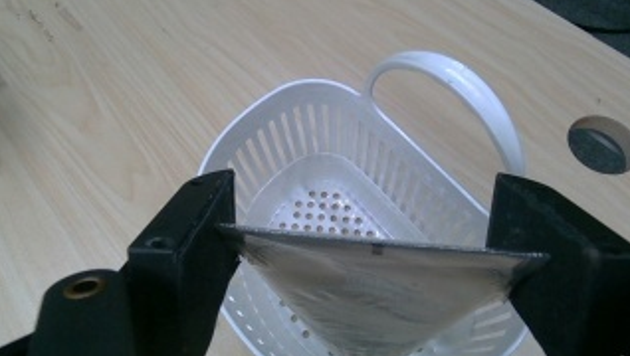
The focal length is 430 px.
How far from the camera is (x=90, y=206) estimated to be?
315mm

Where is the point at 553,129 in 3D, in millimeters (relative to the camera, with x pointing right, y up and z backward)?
(179, 36, -318)

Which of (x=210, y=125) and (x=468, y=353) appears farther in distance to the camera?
(x=210, y=125)

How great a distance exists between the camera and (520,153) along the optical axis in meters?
0.150

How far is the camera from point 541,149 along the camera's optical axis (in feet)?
1.023

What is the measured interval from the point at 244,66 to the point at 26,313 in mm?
238

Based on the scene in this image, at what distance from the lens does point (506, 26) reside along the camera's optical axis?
364 mm

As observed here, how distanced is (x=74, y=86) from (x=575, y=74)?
41.4 cm

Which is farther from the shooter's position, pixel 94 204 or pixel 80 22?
pixel 80 22

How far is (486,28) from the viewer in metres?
0.364

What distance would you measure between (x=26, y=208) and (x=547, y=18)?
1.463 ft

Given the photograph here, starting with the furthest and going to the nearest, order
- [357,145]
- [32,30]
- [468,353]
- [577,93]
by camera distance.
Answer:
[32,30] → [577,93] → [357,145] → [468,353]

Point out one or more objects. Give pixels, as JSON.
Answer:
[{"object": "grey flat pouch", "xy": [377, 299]}]

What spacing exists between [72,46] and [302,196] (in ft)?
0.854

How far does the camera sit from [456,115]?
1.079 feet

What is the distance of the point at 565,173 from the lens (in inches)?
11.91

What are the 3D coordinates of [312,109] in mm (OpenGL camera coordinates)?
(-2, 38, -241)

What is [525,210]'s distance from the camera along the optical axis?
0.088 m
